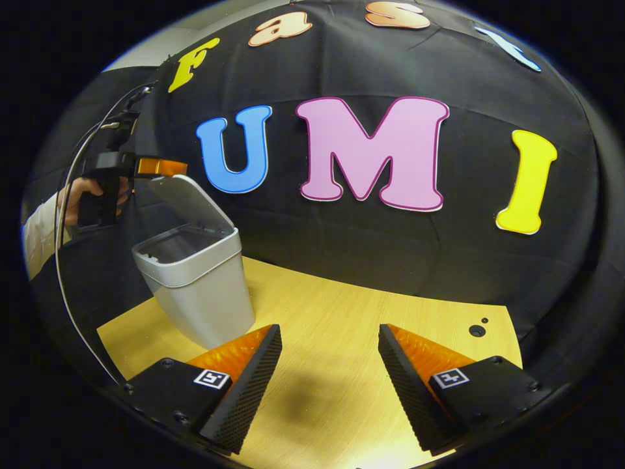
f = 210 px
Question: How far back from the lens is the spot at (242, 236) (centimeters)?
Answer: roughly 80.3 cm

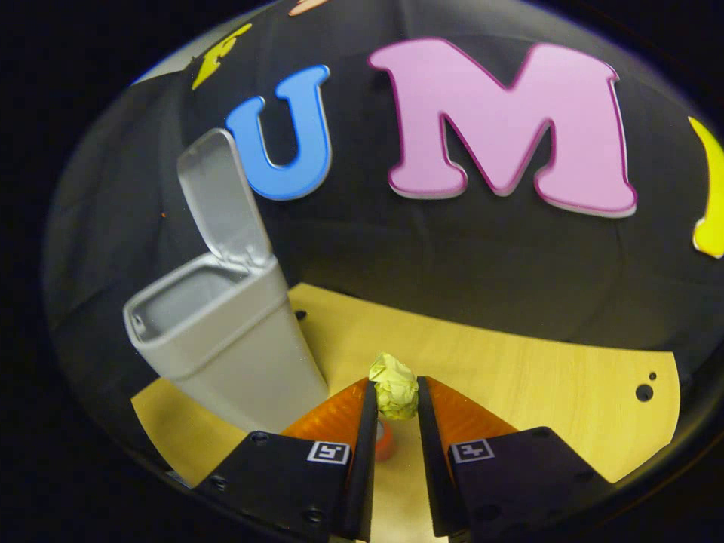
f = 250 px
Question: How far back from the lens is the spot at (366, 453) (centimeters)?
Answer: roughly 6.2 cm

